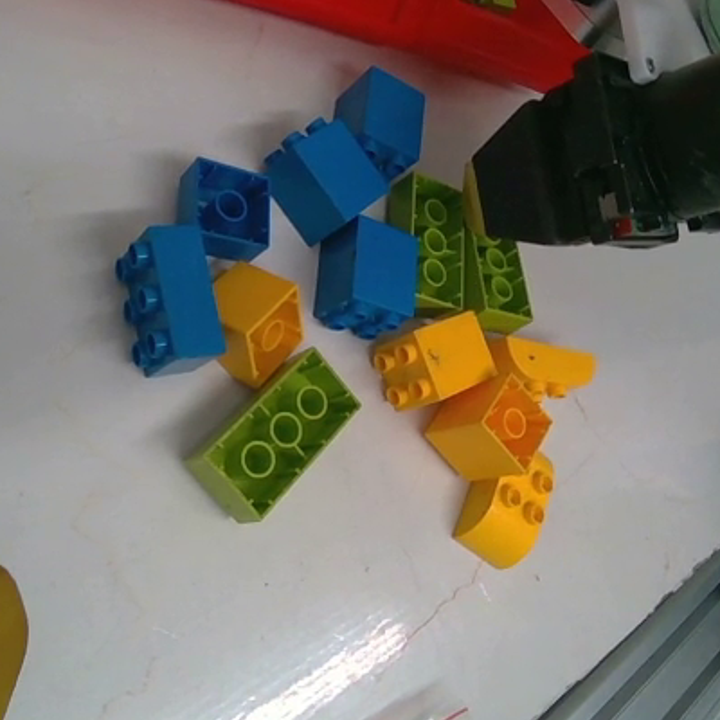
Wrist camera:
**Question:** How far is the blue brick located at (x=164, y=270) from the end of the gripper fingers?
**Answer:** ~17.3 centimetres

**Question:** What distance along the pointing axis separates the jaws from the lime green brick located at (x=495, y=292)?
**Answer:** ~24.9 centimetres

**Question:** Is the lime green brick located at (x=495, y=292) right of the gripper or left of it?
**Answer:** right

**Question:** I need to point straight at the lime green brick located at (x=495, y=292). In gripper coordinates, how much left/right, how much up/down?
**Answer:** right: 6.1 centimetres, down: 5.7 centimetres

